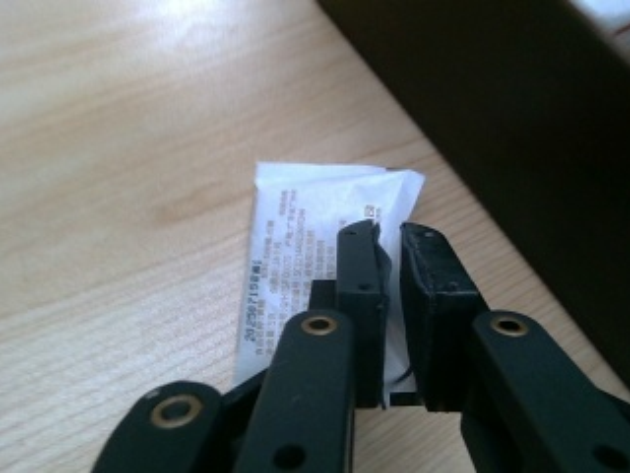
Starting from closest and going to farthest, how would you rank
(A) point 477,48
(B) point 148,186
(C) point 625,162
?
(C) point 625,162 < (A) point 477,48 < (B) point 148,186

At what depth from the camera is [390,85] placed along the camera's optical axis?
0.14 m

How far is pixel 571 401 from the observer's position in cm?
5.2

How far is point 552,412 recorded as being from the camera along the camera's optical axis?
1.98 inches

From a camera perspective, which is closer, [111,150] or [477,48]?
[477,48]

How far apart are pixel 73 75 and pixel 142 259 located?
67mm

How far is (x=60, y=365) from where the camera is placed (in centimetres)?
10.7

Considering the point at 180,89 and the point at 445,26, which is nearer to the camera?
the point at 445,26

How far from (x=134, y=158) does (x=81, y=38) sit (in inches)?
1.98

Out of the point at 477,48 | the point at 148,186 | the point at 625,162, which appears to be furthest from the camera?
the point at 148,186

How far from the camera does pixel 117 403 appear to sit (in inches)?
4.13

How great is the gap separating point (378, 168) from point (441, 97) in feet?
0.09

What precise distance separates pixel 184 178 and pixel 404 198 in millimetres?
65

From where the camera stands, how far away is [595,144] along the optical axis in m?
0.09

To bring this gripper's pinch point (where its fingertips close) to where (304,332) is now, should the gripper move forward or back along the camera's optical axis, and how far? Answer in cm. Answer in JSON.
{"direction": "back", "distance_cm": 4.3}

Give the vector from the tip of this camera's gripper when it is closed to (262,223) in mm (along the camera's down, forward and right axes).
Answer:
(-11, 11, -34)

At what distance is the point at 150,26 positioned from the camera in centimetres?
15.0

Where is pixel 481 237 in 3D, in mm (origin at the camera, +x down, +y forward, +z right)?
(0, 129, 52)

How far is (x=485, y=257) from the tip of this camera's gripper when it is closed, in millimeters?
36

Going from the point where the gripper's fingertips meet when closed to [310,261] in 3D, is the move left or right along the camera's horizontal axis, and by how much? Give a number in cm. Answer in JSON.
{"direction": "left", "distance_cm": 2.0}

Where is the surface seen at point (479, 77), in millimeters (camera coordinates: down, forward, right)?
(-42, 109, 43)

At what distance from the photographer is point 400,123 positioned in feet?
0.47

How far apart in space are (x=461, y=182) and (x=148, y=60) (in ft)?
0.36

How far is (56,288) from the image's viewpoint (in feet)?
0.37

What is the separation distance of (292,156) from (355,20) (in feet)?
0.18

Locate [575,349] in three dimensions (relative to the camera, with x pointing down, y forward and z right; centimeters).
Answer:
(3.3, 11.8, 7.6)
